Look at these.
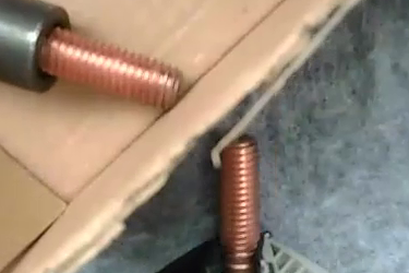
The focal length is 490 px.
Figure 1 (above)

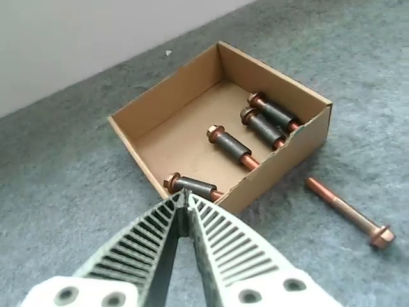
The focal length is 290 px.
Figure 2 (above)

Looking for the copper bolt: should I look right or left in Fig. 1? Left
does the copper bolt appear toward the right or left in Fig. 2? Right
